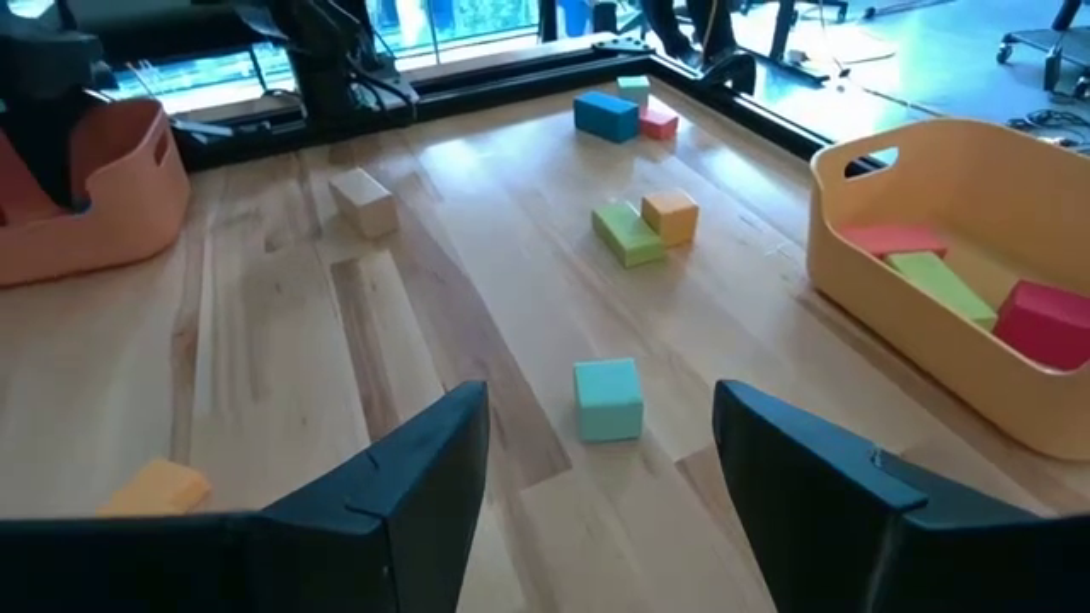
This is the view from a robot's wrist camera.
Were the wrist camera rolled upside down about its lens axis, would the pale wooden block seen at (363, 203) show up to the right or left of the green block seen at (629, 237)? right
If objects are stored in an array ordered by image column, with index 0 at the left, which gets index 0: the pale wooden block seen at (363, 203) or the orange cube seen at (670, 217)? the pale wooden block
